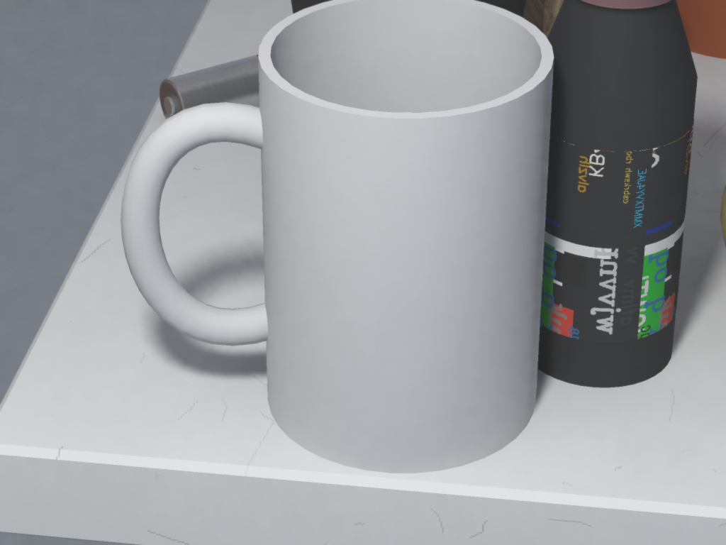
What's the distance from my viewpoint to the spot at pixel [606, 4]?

52.7cm

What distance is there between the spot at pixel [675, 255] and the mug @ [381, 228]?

10.1cm

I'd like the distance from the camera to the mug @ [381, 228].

50.7cm

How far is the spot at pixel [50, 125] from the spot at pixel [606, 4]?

205.9cm

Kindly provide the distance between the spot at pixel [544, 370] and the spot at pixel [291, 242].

9.7cm

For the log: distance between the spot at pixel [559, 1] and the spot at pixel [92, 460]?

24.7cm

